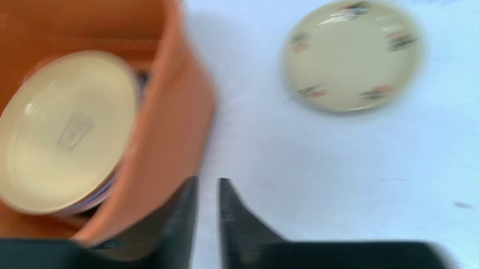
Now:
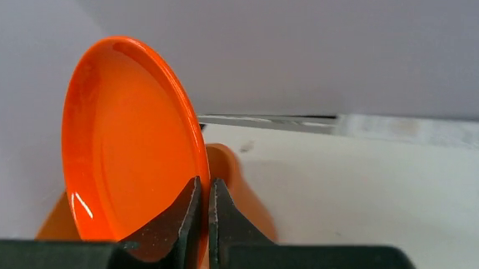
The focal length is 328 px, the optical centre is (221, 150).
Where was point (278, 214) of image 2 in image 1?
[218, 73]
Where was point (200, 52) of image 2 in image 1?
out of view
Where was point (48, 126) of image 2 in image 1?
out of view
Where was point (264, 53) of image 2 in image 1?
out of view
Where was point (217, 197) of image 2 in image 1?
on the gripper
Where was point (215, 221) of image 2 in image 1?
on the gripper
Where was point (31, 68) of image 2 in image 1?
out of view
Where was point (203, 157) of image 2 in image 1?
moved
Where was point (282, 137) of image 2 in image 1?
out of view
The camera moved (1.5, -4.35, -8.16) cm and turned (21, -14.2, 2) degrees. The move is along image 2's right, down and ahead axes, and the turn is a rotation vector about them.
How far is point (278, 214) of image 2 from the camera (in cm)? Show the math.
Match in image 1: (218, 73)
Lens distortion: small
Without the rotation = (218, 73) rotated by (-21, 14.2, -2) degrees = (300, 194)
Shift in x = 300 − 278 = 22 px
Pixels from centre = 300 − 221 = 79 px
Depth = (focal length × move right − pixels from centre × move ahead) ÷ shift = (328 × 1.5 − 79 × (-8.16)) ÷ 22 = (492 − (-644.64)) ÷ 22 = 1136.64 ÷ 22 = 51.7 cm
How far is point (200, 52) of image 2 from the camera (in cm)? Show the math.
Match in image 1: out of view, so can't triangulate
Estimated depth ≈ 63.6 cm
